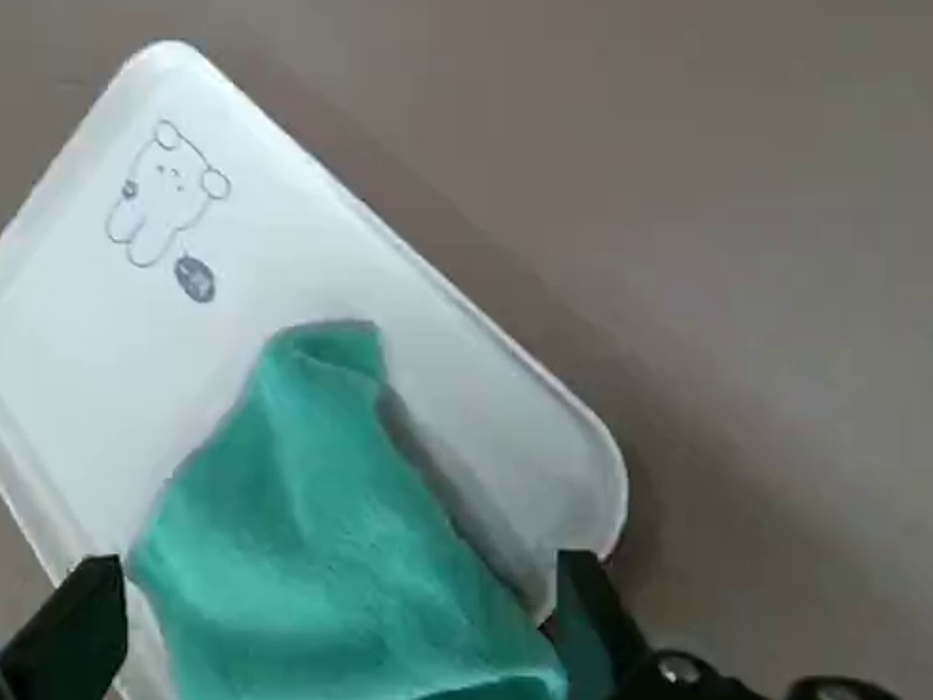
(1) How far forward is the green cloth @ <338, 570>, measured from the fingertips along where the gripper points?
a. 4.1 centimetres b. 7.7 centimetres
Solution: b.
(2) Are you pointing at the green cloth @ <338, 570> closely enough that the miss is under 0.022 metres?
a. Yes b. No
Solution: b.
